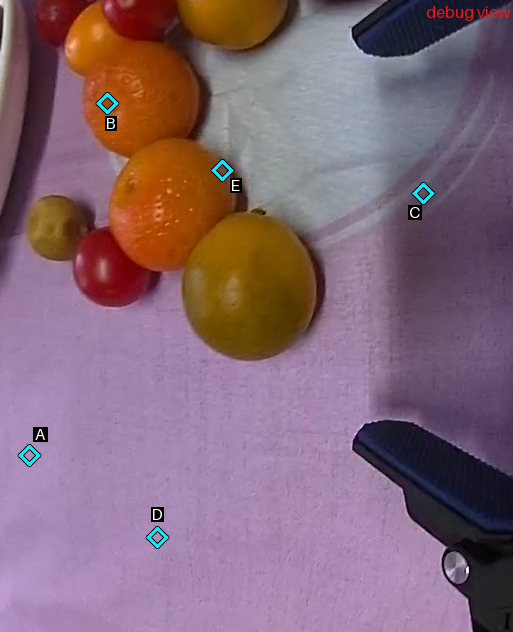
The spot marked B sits 14.3 cm from the camera.
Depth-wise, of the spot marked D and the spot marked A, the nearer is the spot marked D.
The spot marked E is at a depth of 14.1 cm.
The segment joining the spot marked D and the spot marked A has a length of 9.2 cm.
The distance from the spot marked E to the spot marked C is 6.2 cm.
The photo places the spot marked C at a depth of 12.4 cm.
